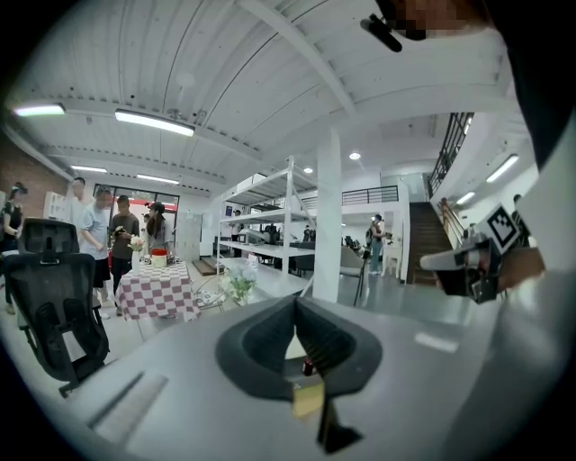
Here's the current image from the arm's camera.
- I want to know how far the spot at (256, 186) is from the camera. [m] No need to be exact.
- about 1.79 m
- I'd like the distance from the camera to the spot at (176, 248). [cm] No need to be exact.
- about 391 cm
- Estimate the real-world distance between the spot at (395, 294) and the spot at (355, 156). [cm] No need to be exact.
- about 624 cm
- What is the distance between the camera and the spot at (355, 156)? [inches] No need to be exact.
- about 227 in
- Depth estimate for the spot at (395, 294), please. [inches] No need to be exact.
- about 72 in
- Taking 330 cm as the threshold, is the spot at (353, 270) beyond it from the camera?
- nope
